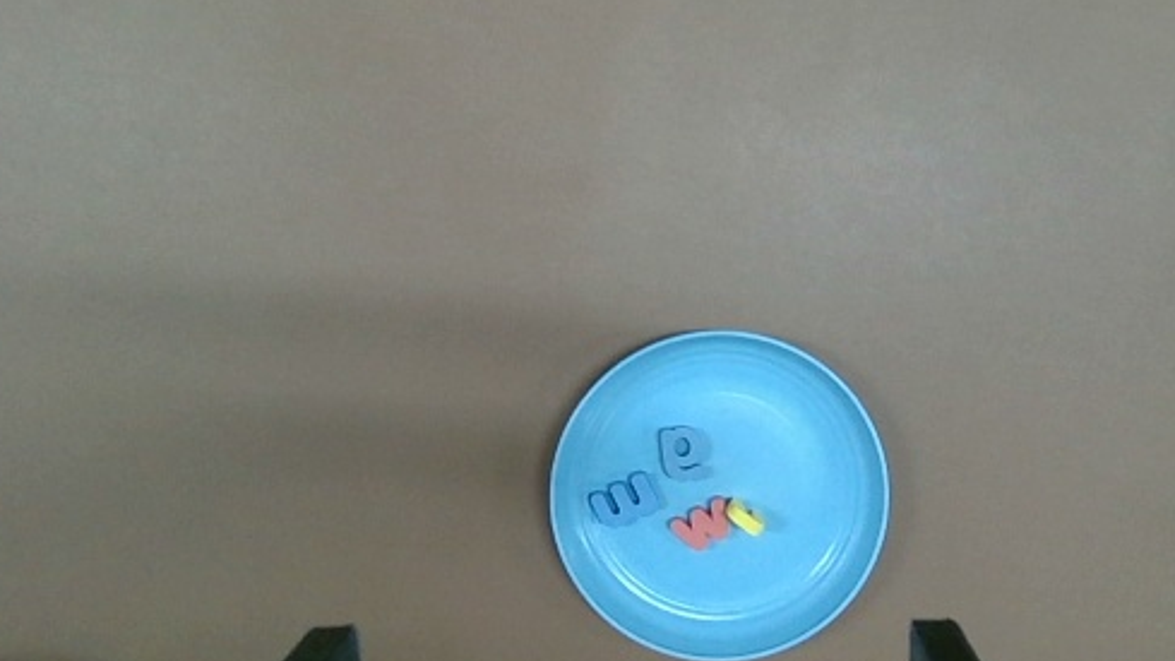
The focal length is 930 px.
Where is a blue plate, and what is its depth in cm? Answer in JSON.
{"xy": [707, 419], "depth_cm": 55.8}
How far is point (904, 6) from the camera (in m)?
0.544
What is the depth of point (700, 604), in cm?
56.2
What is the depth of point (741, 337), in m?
0.533
